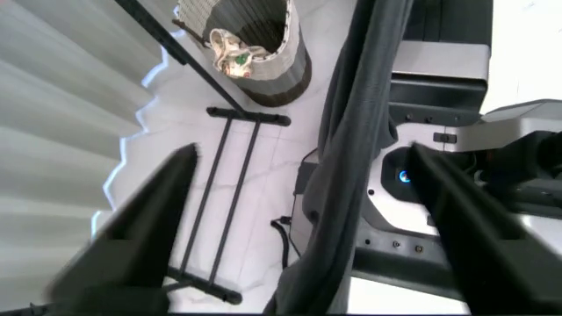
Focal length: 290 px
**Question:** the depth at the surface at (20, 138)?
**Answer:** 101.2cm

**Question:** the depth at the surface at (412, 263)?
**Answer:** 33.7cm

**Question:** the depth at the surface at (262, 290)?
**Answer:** 104.6cm

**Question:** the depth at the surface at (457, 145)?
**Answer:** 35.3cm

